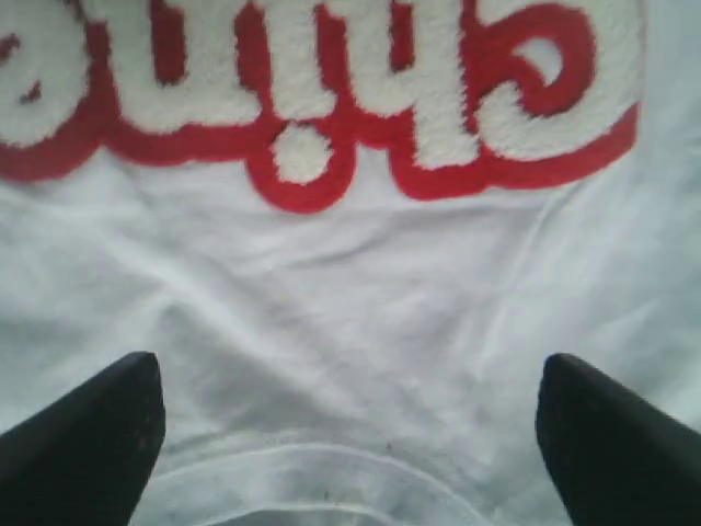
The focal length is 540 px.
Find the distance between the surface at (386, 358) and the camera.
20cm

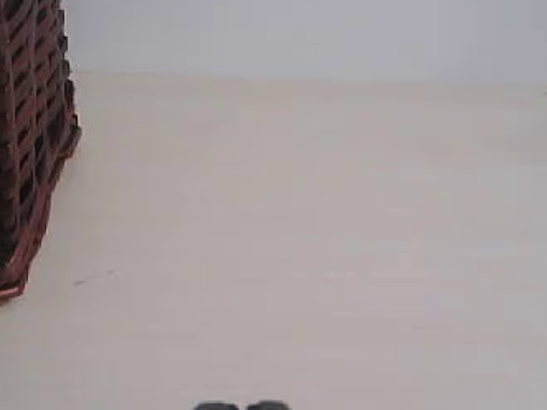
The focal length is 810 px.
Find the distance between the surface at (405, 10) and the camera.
70cm

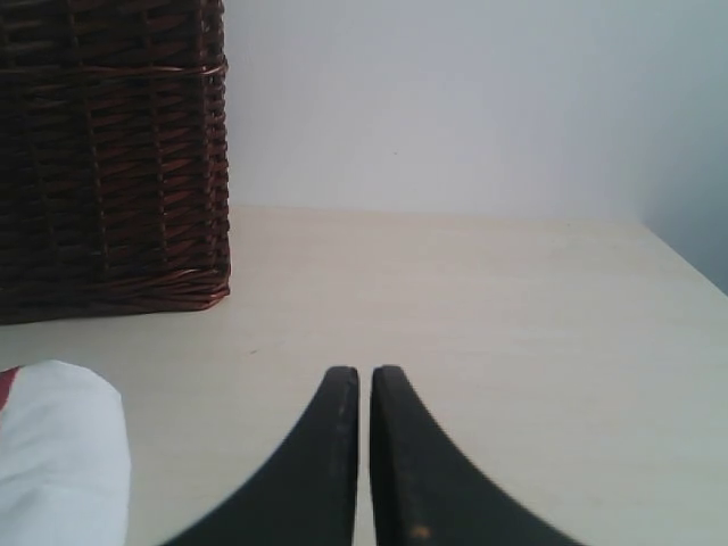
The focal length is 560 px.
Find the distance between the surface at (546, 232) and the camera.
70cm

